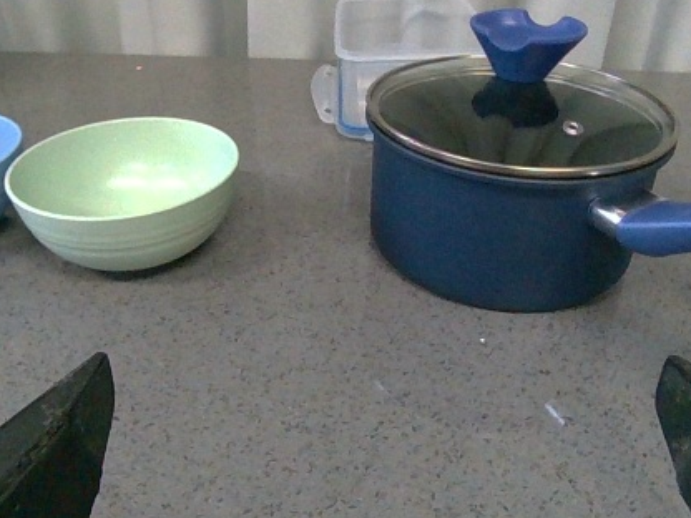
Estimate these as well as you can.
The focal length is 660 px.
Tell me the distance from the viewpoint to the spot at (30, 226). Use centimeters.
Its depth is about 35.5 cm.
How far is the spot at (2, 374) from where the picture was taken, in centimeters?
That's 31.8 cm.
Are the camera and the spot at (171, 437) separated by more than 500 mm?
No
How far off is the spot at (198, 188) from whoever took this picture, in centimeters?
Roughly 44.2 cm from the viewpoint.
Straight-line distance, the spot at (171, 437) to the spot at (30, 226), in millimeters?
Roughly 151 mm in a straight line.
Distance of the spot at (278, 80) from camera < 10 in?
No
